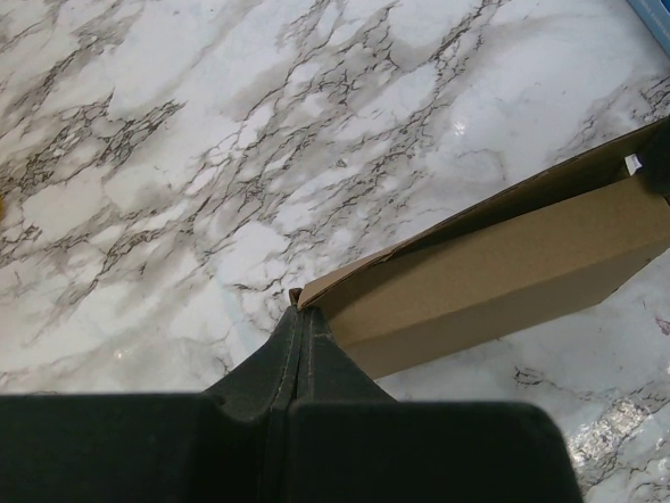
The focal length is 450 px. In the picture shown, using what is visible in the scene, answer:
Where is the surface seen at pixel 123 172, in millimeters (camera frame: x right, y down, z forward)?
(-136, -51, 284)

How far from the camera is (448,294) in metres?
0.144

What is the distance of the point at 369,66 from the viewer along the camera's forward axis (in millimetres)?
283

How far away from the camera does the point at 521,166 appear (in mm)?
246

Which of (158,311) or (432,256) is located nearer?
(432,256)

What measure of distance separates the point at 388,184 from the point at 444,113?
0.056m

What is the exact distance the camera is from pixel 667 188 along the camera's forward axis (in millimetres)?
139

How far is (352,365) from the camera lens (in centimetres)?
9.3

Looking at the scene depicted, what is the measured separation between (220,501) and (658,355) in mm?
232

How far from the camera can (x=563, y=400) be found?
0.207 m

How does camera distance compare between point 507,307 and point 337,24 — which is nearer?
point 507,307

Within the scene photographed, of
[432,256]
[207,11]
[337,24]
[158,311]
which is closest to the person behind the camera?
[432,256]

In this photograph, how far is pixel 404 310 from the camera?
144mm

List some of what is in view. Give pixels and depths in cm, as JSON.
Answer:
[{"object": "paper box", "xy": [495, 275], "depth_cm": 14.4}]

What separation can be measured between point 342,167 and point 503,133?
93 mm

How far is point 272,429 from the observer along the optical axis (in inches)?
1.62

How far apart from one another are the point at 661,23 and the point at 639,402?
20.5 centimetres

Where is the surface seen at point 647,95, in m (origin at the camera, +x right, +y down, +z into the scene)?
(0.173, -0.087, 0.250)
